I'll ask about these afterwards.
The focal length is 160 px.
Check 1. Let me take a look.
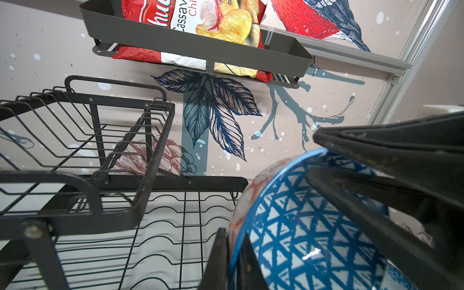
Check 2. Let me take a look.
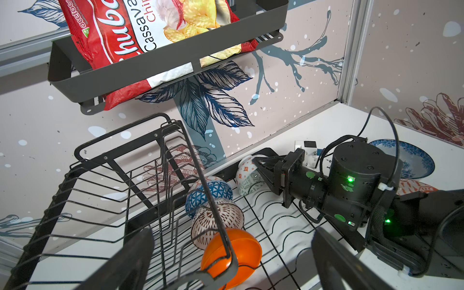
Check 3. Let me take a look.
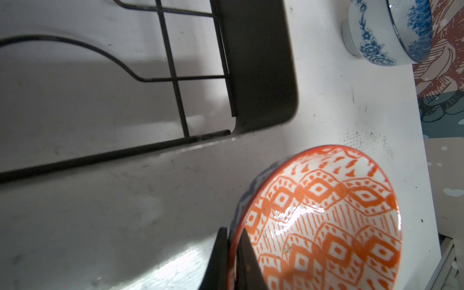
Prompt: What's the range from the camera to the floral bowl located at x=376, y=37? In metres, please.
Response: approx. 0.167 m

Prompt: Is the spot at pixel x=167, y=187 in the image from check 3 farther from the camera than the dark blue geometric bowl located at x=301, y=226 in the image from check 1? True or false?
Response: false

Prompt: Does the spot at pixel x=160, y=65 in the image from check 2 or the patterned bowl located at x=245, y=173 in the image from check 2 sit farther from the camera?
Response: the patterned bowl located at x=245, y=173 in the image from check 2

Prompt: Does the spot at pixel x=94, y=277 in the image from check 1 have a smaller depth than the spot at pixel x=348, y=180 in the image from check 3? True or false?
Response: false

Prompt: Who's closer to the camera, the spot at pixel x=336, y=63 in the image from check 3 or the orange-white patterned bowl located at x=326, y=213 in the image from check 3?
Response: the orange-white patterned bowl located at x=326, y=213 in the image from check 3

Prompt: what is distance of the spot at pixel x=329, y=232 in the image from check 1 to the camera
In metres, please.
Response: approx. 0.129 m

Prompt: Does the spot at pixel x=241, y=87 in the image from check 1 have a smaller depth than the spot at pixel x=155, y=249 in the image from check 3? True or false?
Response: false

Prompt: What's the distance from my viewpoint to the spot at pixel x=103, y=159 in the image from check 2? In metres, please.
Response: approx. 0.300 m

